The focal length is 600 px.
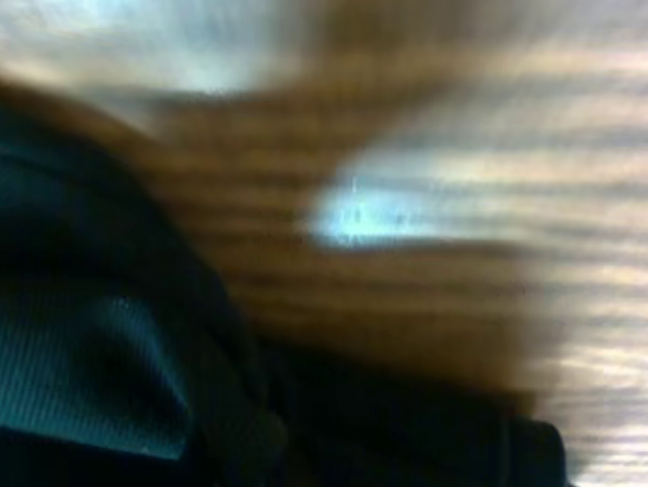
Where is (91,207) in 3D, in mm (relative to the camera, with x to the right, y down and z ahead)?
(-37, -6, 93)

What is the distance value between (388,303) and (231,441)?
0.147 feet

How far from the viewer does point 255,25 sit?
85mm

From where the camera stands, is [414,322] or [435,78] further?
[414,322]

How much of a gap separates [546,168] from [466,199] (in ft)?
0.04

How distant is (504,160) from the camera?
0.10 m

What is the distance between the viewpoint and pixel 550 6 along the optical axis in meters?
0.08

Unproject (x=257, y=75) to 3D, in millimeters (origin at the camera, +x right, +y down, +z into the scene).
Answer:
(-10, -25, 90)

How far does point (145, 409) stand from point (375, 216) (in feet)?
0.16

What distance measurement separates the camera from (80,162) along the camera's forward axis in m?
0.09

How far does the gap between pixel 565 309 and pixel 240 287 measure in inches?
2.38

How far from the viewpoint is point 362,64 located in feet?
0.29

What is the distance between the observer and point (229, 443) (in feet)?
0.28

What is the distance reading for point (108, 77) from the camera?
0.09m

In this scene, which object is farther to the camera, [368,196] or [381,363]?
[381,363]

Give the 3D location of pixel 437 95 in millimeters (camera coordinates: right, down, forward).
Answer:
(16, -22, 92)

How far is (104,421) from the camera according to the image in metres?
0.09

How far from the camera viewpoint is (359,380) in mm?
123

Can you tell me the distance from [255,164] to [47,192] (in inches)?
1.33

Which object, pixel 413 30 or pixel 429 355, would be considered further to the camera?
pixel 429 355
